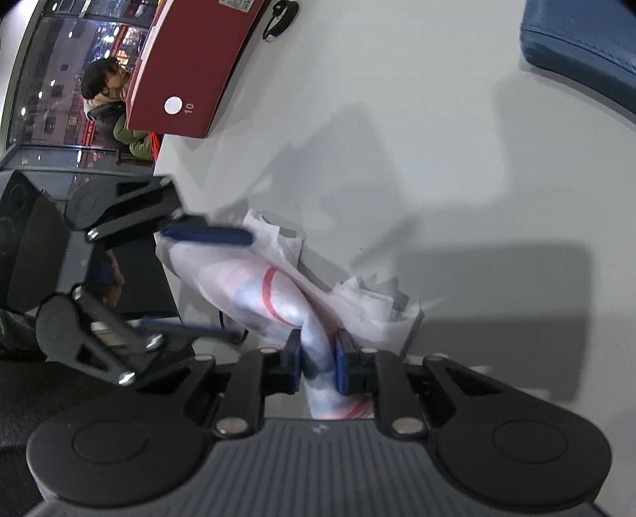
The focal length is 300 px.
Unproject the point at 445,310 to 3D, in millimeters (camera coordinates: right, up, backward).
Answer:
(54, -15, -122)

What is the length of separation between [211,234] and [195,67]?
23.4 cm

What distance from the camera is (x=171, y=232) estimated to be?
6.51 inches

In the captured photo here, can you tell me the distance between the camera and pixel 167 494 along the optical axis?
35 millimetres

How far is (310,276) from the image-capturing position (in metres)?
0.186

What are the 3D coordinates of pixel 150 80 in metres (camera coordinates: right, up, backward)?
(-0.184, 0.208, -0.224)

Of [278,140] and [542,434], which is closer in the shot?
[542,434]

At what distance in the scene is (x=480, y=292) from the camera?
0.362 ft

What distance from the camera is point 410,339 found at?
0.137 metres

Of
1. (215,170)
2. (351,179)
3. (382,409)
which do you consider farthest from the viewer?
(215,170)

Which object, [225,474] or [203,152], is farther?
[203,152]

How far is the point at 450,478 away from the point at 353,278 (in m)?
0.123

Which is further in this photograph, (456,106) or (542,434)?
(456,106)

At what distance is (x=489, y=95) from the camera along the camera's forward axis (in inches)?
3.94

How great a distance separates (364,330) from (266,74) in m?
0.242

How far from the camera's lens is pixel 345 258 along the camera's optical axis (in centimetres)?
16.6

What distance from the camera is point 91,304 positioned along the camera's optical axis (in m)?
0.131

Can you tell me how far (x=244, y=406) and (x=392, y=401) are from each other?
36 mm

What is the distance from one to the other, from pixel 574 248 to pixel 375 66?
14.7 centimetres

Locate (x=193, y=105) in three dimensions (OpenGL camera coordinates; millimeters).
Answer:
(-150, 198, -280)

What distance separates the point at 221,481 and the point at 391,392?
0.153 ft

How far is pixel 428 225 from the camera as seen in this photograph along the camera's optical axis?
0.130 metres

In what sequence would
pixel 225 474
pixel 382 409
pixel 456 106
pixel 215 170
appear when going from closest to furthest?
pixel 225 474
pixel 382 409
pixel 456 106
pixel 215 170
